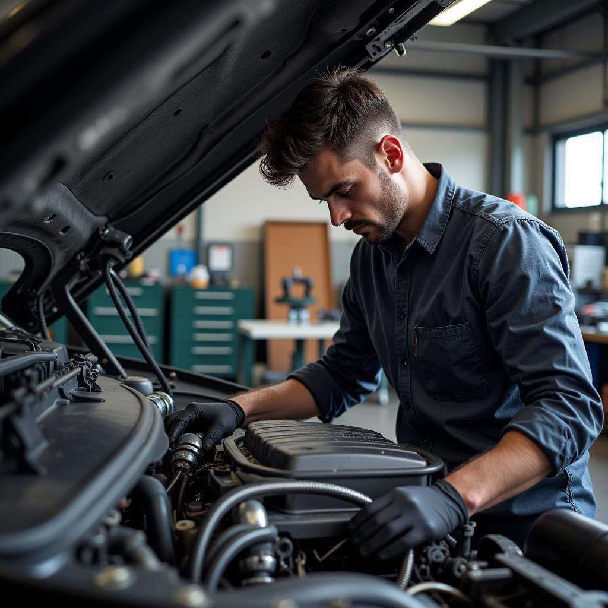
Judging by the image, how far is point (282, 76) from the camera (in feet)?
4.10

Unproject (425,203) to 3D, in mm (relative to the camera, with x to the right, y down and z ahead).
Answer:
(259, -215, 1339)

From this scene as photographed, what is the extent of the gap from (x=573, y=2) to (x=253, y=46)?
4796 millimetres

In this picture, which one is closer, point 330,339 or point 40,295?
point 40,295

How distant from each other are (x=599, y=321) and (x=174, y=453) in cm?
401

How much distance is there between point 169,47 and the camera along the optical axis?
1.50 ft

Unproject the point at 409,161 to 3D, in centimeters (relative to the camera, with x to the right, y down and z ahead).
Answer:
(22, -30, 130)

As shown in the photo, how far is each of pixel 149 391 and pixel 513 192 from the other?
18.3 feet

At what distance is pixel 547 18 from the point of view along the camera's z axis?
5230 millimetres

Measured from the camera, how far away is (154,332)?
5.37 metres

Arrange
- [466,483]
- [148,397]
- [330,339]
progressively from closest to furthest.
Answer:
[466,483] → [148,397] → [330,339]

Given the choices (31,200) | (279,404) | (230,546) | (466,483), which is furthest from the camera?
(279,404)

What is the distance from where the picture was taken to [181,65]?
487 mm

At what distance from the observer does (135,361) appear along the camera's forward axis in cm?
175

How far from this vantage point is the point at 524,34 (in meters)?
5.68

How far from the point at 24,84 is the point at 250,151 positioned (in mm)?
922

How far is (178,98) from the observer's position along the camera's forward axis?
110 cm

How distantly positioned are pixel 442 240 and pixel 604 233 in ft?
16.5

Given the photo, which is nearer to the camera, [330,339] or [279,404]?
[279,404]

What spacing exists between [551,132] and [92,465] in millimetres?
6602

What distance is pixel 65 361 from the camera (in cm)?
113

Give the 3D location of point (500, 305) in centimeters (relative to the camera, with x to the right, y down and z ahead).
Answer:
(34, 0, 107)

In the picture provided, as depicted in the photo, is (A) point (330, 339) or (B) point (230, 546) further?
(A) point (330, 339)
